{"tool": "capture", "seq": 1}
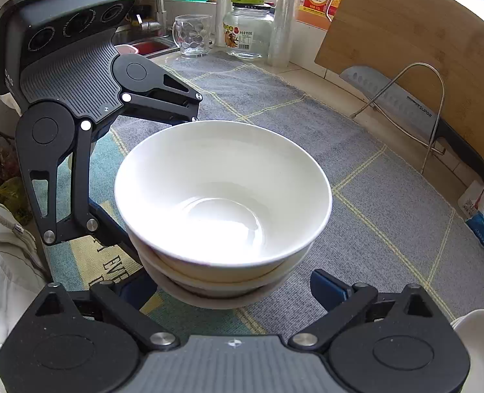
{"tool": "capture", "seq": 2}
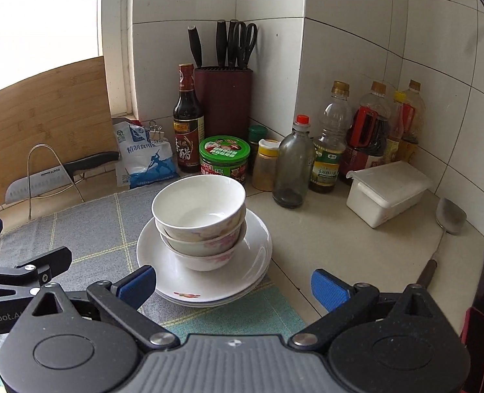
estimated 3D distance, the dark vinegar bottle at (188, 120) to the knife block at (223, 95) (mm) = 96
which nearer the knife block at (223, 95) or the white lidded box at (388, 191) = white lidded box
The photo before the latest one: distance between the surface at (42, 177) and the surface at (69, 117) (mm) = 42
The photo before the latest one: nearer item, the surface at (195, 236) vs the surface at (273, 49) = surface at (195, 236)
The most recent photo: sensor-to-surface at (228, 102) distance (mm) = 503
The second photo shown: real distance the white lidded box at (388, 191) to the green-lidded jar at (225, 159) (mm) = 315
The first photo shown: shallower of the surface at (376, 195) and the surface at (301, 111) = surface at (376, 195)
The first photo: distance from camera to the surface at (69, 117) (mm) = 115
